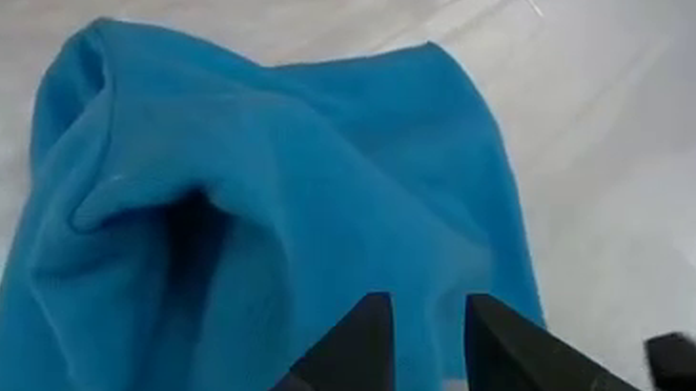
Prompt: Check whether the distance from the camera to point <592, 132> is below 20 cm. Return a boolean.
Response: false

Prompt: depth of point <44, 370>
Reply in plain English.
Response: Depth: 16.5 cm.

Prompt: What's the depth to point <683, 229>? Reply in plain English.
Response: Looks like 36.1 cm.

